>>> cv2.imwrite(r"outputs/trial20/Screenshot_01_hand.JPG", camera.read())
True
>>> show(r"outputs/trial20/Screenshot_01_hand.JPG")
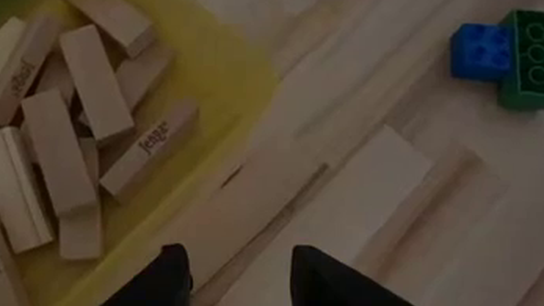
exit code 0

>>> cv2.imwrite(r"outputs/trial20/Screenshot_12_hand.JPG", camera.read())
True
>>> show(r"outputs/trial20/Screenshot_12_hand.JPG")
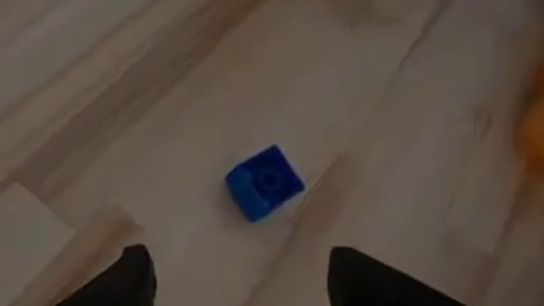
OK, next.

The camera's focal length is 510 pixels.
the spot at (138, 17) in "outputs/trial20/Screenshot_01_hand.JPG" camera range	0.320 m
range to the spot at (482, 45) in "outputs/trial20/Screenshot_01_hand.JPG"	0.367 m
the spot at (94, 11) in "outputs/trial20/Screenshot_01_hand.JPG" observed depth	0.324 m
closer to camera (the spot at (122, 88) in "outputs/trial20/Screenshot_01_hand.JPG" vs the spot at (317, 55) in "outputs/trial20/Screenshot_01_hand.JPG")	the spot at (122, 88) in "outputs/trial20/Screenshot_01_hand.JPG"
